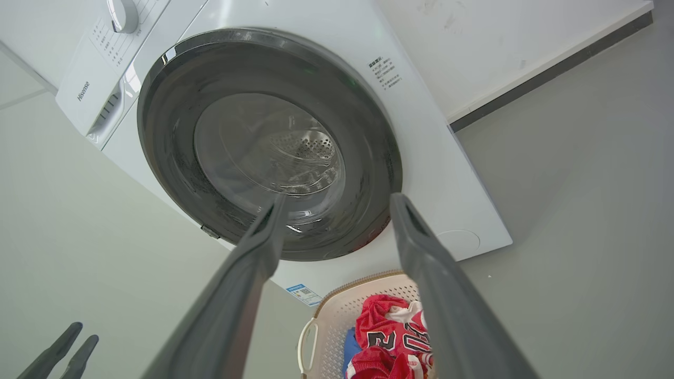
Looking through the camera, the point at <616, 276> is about 42.8 cm away.
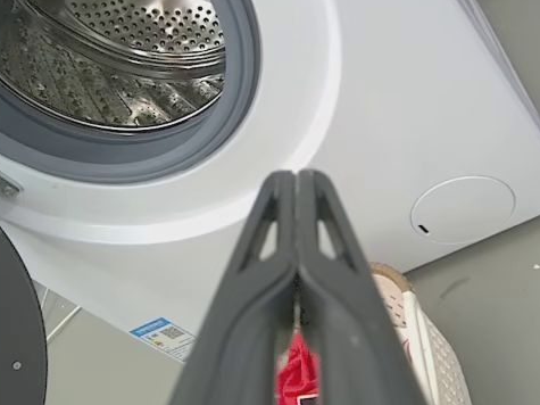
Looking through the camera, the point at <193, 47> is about 91.3 cm away.
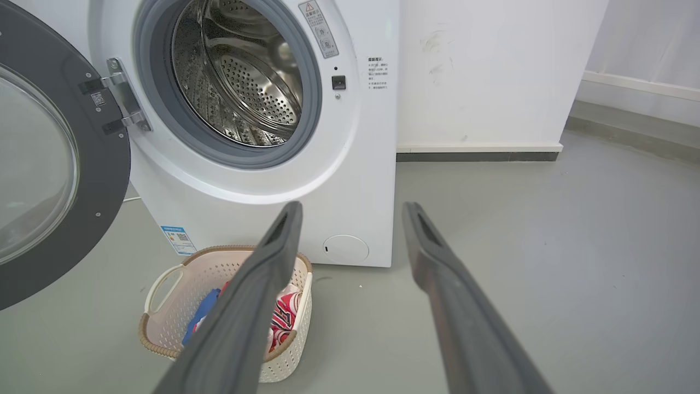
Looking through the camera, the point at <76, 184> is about 44.2 cm away.
